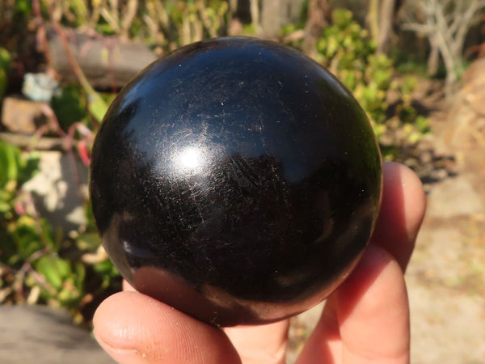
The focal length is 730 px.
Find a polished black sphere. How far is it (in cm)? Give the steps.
Pixel: (236, 180)
Edges: (93, 156), (377, 207)
Apparent size = √((377 − 93)² + (207 − 156)²) = 289 px
True size ≈ 6.5 cm
Depth = focal length × true size ÷ apparent size = 730 × 6.5 ÷ 289 = 16.4 cm
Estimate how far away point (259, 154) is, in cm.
16.2
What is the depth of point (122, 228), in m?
0.17
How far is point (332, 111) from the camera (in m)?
0.17
